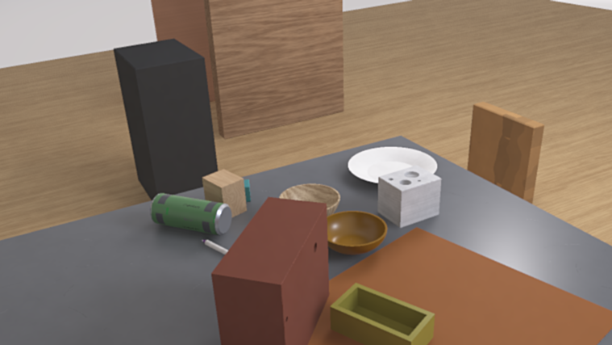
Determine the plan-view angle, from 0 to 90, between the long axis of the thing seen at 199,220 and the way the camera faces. 67°.
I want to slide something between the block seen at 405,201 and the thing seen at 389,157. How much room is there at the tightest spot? 2.9cm.
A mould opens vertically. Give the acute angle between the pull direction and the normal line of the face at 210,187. 89°.
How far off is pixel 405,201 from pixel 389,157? 25.8cm.
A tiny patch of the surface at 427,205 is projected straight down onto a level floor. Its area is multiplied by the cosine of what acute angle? 90°.
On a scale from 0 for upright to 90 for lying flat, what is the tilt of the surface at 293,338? 0°.
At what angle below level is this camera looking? 26°.
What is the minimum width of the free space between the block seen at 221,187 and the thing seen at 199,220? 1.1cm.
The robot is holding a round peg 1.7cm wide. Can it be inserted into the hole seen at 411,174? Yes.
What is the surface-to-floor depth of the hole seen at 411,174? 0.6cm.
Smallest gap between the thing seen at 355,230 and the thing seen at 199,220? 15.7cm.
